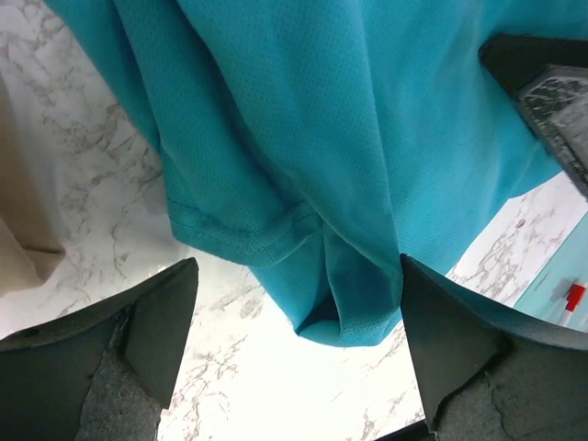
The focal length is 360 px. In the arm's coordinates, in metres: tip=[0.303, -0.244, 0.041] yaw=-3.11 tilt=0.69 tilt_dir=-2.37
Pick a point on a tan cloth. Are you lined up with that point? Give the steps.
Tan cloth: at (31, 250)
Going straight down, the gripper lands at: (262, 237)
Gap right in the picture: about -0.086 m
Gap up in the picture: about 0.023 m (measured in the arm's xy plane; from this camera angle, the point appears below the landing spot)
Picture right, in the arm's axes = (cos(yaw), sin(yaw)) = (cos(-3.11), sin(-3.11)) = (-1.000, -0.032)
Picture up, in the arm's axes = (-sin(yaw), cos(yaw)) = (0.032, -1.000)
Move = gap right * picture right + gap up * picture up = -0.086 * (-1.000, -0.032) + 0.023 * (0.032, -1.000) = (0.087, -0.020) m
Target = tip + move = (0.303, -0.244) + (0.087, -0.020) = (0.390, -0.264) m
Distance to move = sqrt(0.087^2 + (-0.020)^2) = 0.089 m
Lined up (within 0.02 m)? 0.089 >= 0.02, so no
